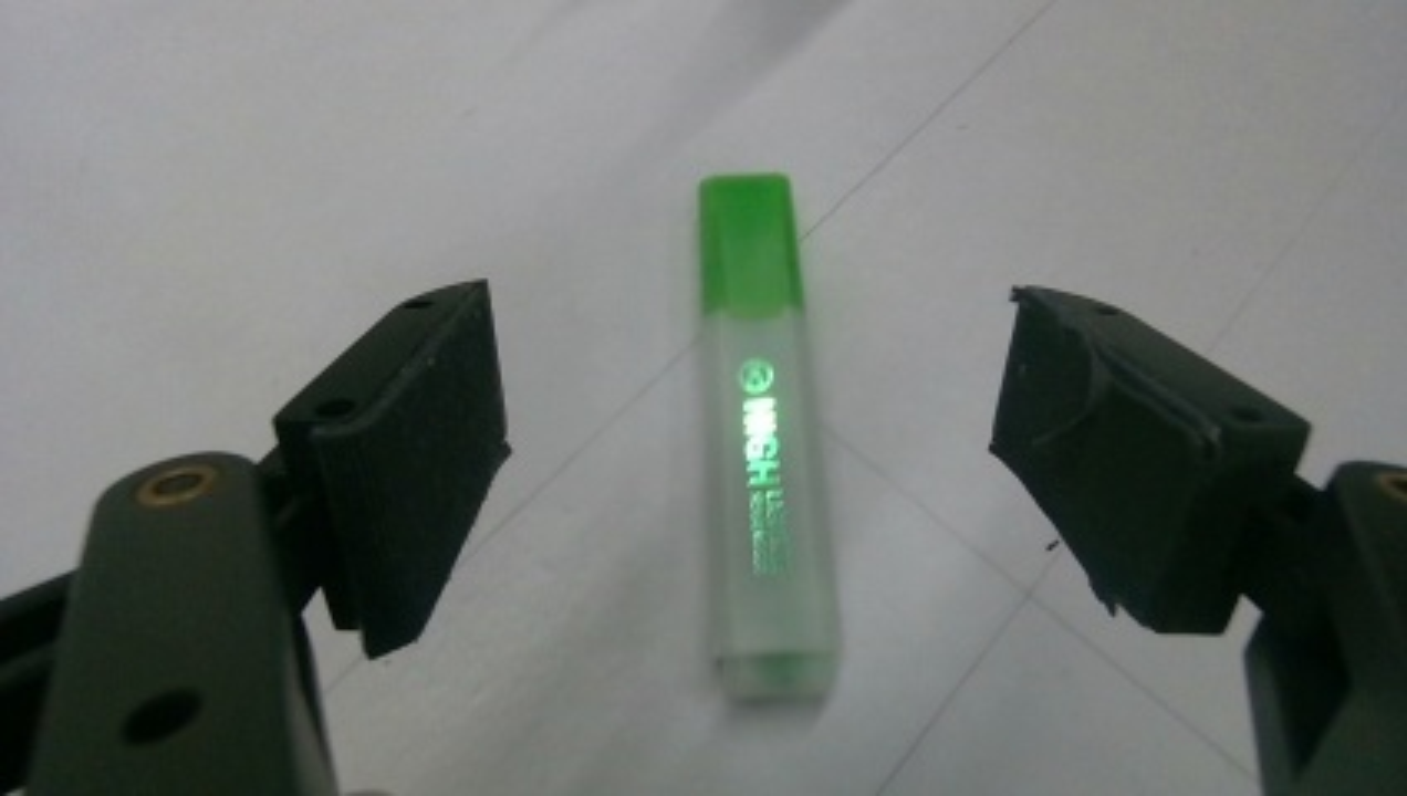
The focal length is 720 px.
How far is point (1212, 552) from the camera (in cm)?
7.5
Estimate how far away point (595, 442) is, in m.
0.168
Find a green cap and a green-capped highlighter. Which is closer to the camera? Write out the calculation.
Green cap: at (744, 203), depth ≈ 17.6 cm
Green-capped highlighter: at (774, 572), depth ≈ 14.1 cm
Depths: 14.1 < 17.6
Answer: green-capped highlighter
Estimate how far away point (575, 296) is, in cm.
18.3
